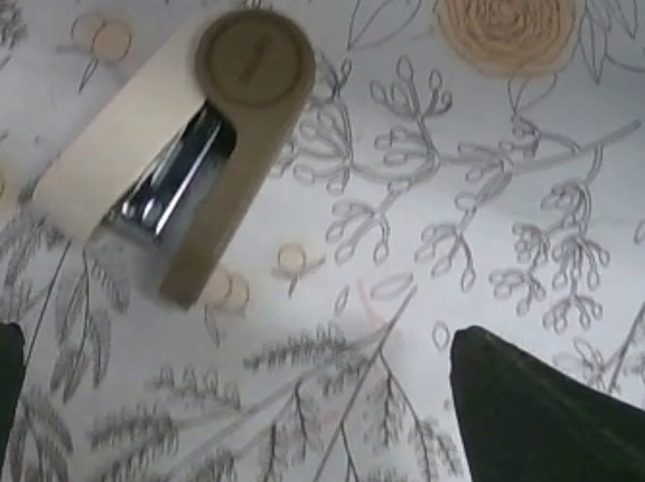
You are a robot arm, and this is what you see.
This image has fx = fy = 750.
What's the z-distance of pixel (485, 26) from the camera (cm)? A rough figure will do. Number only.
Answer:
20
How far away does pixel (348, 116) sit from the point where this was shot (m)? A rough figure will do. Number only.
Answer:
0.19
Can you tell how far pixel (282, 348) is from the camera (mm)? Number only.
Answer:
181
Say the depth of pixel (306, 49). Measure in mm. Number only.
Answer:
162
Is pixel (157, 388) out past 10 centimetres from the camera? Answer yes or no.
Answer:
Yes
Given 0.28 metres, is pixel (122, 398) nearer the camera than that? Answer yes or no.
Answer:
Yes
